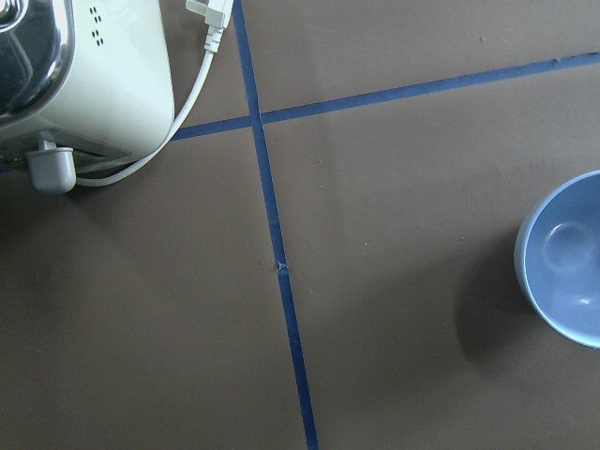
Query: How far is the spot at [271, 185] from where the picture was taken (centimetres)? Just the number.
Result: 38.3
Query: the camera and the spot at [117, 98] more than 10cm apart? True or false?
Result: true
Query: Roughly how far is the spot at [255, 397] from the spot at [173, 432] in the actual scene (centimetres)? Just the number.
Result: 8.0
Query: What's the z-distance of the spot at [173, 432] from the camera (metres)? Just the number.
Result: 0.390
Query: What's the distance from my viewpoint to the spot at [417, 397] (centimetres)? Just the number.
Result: 37.9
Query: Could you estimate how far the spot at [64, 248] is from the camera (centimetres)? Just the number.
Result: 39.2
